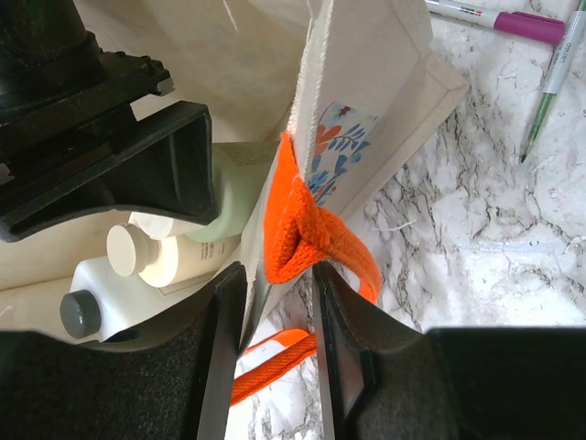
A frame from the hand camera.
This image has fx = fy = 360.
[request] Taking depth into account, what's the distance between pixel [196, 271] and the orange handle at [298, 229]? (in millimeters) Roughly is fine. Leave out the unit.
[reply] 195
[request] how far away is pixel [135, 73] from the camera in this shot
(in millimeters) Roughly is fine. Leave out the unit.
[reply] 149
[request] what is distance between pixel [121, 310] and pixel [552, 214]
(in millimeters) Roughly is fine. Leave out the unit.
[reply] 319
[request] depth of the orange handle at [298, 229]
(in millimeters) Roughly is fine. Leave out the unit.
[reply] 113
[request] How far from the camera would you say pixel [552, 214] is? (in millimeters) Roughly is fine. Leave out the unit.
[reply] 246
